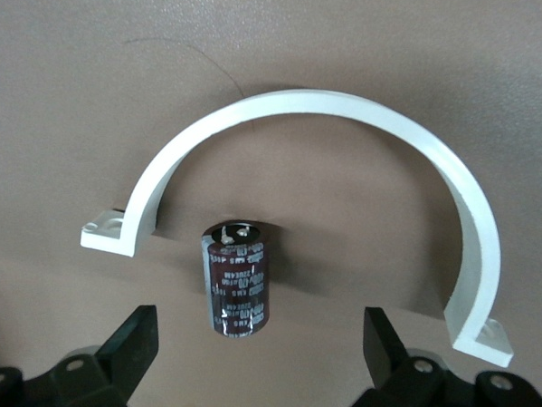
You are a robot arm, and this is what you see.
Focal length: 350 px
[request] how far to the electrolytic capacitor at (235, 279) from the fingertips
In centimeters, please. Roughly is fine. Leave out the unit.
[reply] 3
